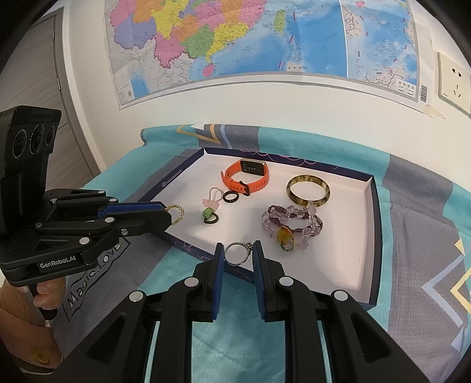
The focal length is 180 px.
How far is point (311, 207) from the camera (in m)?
0.189
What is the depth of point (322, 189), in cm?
23.7
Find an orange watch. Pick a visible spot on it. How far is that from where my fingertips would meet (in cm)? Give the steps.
Where the fingertips would meet: pixel (238, 252), depth ~ 12.9 cm
Orange watch: pixel (250, 166), depth ~ 27.6 cm
Ahead = object depth - fingertip depth = 27.6 - 12.9 = 14.7 cm
Right of the fingertips ~ 2.0 cm
Down from the fingertips ~ -9.3 cm
Total distance = sqrt(ahead**2 + right**2 + down**2) = sqrt(14.7**2 + 2.0**2 + (-9.3)**2) = 17.5 cm
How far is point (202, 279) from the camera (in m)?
0.084
